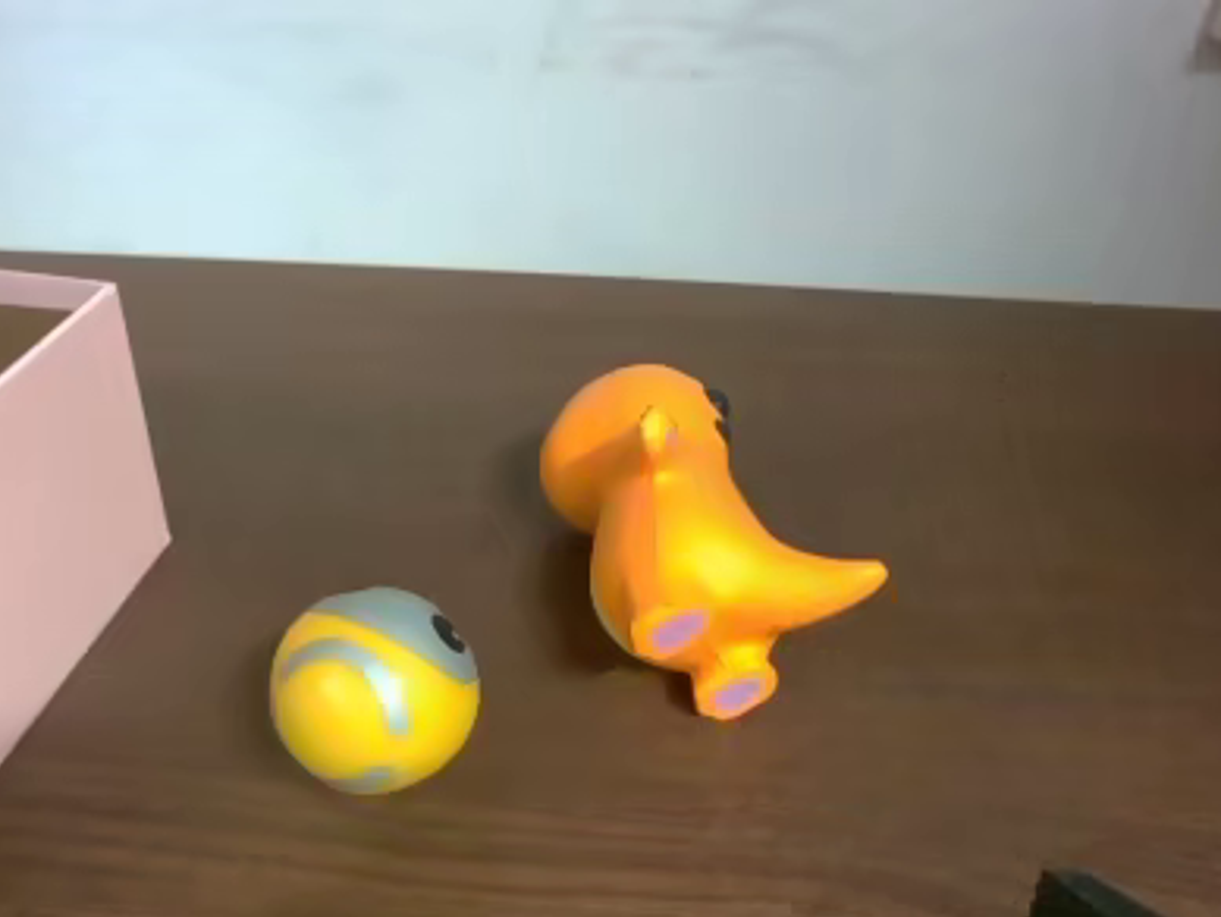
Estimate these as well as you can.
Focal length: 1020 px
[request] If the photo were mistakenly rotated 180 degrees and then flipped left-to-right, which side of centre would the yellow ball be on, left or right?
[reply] left
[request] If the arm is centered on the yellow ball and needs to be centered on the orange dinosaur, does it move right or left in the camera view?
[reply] right
